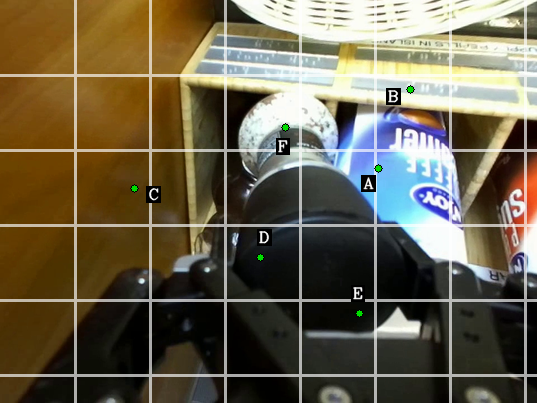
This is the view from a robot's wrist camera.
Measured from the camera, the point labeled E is 145 mm away.
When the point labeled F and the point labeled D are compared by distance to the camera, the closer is the point labeled D.
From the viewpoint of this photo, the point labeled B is 243 mm away.
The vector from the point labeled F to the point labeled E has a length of 121 mm.
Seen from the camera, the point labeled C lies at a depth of 225 mm.
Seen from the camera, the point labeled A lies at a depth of 226 mm.
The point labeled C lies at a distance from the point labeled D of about 119 mm.
